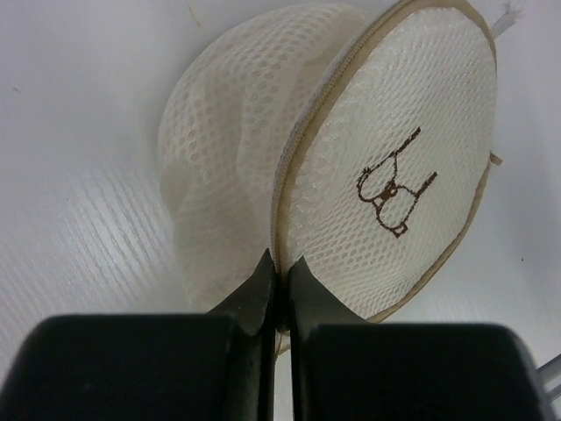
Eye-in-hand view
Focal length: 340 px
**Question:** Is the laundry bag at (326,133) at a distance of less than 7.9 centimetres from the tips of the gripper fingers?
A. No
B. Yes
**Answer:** B

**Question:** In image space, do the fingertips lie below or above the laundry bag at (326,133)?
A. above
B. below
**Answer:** B

